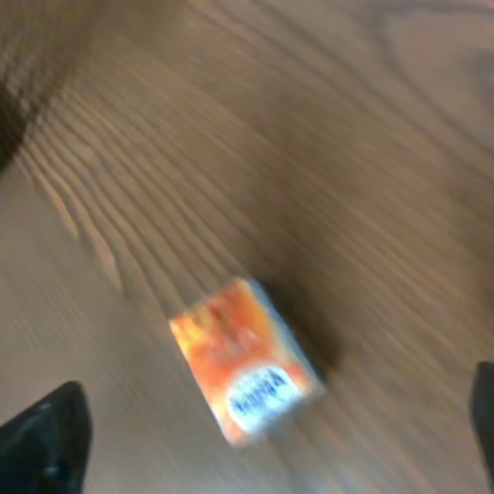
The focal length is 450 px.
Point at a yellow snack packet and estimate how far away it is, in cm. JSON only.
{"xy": [249, 366], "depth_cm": 22.4}
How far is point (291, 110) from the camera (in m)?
0.297
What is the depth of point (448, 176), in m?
0.248
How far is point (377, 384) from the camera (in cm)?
22.9
